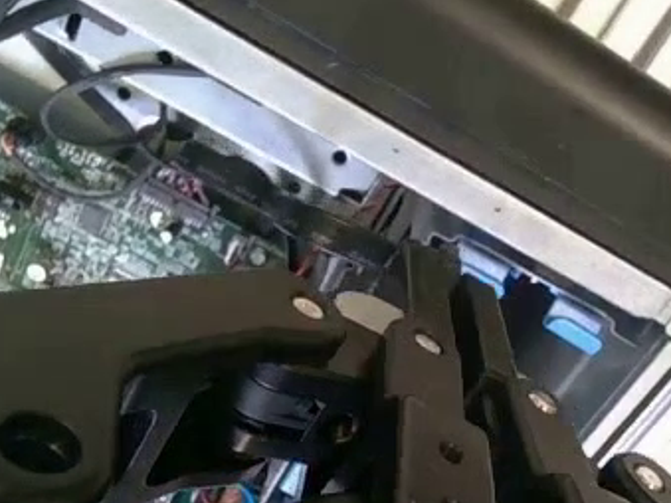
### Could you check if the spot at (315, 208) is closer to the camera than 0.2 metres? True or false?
False

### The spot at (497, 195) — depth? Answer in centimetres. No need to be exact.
19 centimetres

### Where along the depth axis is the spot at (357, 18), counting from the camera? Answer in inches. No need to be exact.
7 inches

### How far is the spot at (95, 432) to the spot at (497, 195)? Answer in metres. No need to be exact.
0.13 metres

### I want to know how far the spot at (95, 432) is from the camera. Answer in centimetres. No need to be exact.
7 centimetres

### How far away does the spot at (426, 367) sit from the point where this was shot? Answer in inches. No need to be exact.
4 inches

